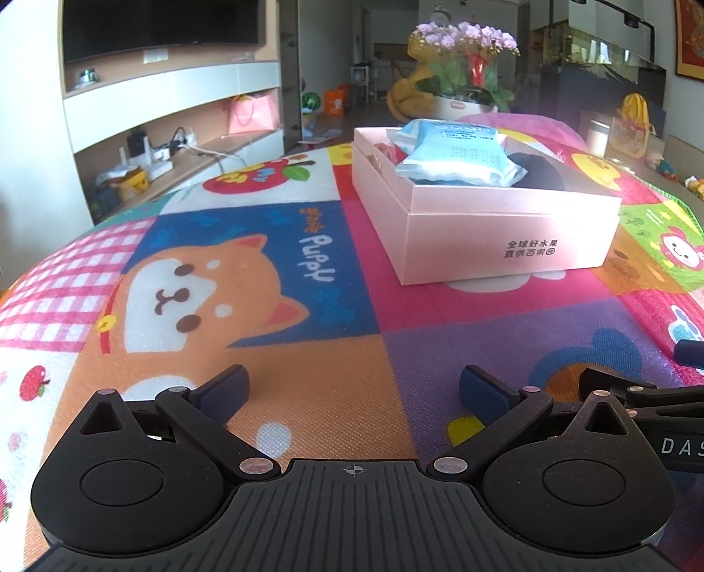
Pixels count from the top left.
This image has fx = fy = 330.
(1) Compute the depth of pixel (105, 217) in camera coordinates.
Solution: 94.8 cm
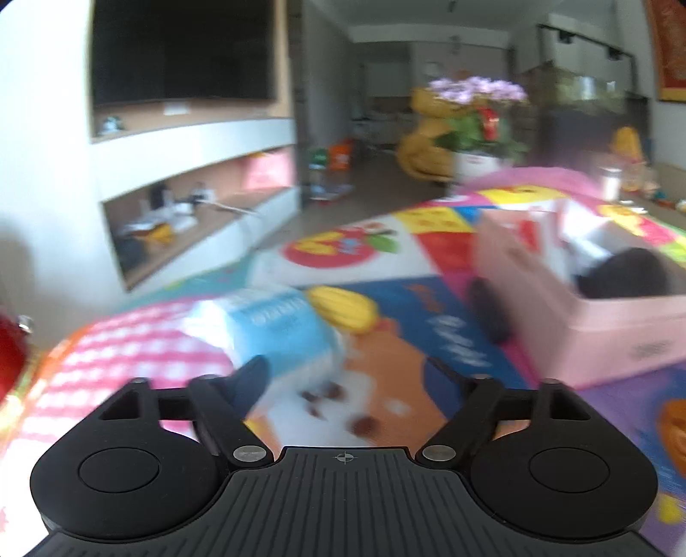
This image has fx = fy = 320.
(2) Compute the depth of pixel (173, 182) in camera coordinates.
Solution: 147.3 cm
